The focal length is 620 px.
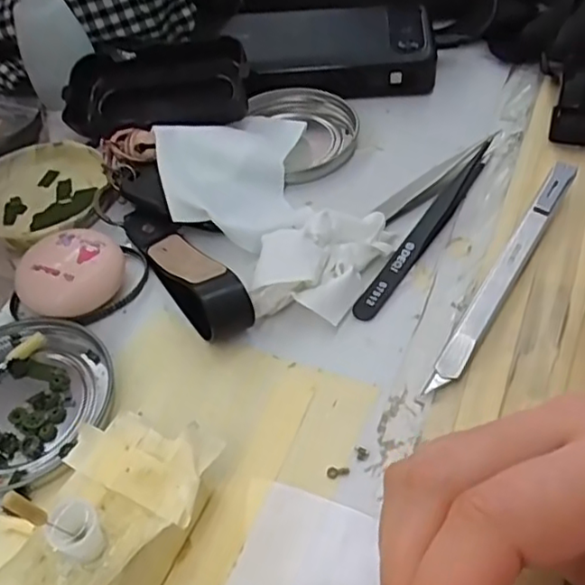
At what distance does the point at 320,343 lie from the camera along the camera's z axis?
266mm

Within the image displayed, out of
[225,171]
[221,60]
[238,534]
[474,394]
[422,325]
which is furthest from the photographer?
[221,60]

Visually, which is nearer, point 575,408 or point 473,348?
point 575,408

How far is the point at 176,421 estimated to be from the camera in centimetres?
25.0

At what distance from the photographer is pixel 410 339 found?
0.871 feet

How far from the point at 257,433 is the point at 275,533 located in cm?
3.9

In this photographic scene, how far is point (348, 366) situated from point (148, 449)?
0.300 feet

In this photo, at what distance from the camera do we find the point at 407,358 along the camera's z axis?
0.259m

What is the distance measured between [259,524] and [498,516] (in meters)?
0.110

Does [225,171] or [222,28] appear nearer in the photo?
[225,171]

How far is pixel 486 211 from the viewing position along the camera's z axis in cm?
31.2

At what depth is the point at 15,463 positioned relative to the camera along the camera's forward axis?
243mm

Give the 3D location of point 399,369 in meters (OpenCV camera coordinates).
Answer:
(0.044, 0.032, 0.256)

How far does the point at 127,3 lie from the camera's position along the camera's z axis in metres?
0.386

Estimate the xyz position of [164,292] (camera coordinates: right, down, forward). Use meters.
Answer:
(-0.061, 0.000, 0.294)

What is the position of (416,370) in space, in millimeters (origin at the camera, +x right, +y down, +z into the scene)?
(51, 32, 254)

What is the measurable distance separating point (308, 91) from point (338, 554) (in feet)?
0.886

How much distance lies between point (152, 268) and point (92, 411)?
0.255 feet

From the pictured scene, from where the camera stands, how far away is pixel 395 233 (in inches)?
11.71

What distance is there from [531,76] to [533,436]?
30.0cm

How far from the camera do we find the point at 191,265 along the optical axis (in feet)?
0.920

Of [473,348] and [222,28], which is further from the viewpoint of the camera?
[222,28]

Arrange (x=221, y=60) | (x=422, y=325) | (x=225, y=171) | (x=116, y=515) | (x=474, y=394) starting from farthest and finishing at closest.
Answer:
(x=221, y=60)
(x=225, y=171)
(x=422, y=325)
(x=474, y=394)
(x=116, y=515)
